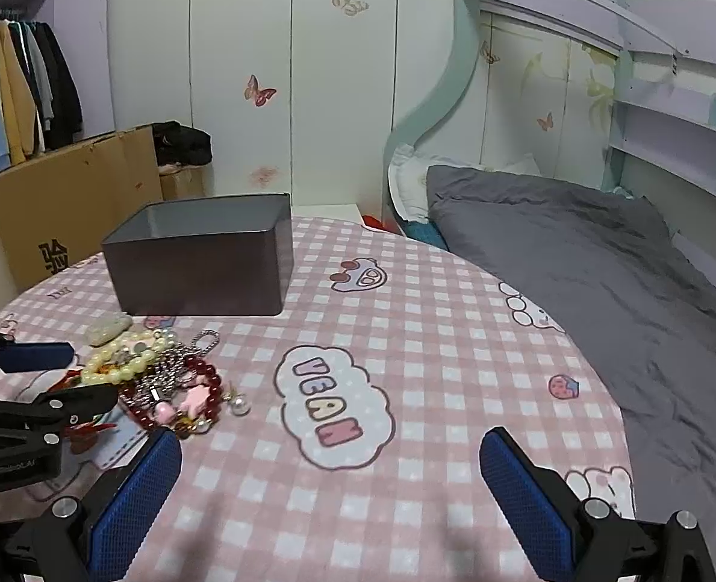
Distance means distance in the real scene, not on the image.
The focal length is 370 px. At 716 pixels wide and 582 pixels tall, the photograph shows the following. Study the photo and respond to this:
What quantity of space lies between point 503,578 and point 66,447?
234 mm

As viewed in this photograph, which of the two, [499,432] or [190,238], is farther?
[190,238]

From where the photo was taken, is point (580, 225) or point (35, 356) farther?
point (580, 225)

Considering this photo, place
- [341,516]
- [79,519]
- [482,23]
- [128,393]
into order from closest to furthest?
[79,519], [341,516], [128,393], [482,23]

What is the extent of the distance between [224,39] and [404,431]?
1484 millimetres

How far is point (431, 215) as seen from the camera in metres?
1.192

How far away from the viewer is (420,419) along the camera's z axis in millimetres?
191

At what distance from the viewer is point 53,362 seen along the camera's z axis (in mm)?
169

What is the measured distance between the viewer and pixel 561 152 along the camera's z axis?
1456mm

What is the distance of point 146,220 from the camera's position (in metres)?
0.306

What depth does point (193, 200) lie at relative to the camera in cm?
31.1

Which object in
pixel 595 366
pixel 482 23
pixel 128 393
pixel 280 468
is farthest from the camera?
pixel 482 23

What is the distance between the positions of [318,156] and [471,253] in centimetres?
79.6

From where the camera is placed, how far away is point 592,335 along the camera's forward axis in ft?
1.976

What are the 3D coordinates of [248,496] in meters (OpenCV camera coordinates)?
(-0.049, 0.093, 0.145)

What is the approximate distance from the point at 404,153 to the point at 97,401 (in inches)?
55.67

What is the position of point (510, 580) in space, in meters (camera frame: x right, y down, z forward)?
(0.067, 0.117, 0.110)

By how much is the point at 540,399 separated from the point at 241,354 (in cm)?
19.4

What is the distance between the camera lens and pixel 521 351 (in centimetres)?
24.4

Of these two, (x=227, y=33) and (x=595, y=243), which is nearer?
(x=595, y=243)

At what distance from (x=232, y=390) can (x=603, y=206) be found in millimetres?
1445

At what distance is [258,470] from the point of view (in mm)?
158

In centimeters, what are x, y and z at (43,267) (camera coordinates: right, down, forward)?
(-85.1, -9.1, 75.0)
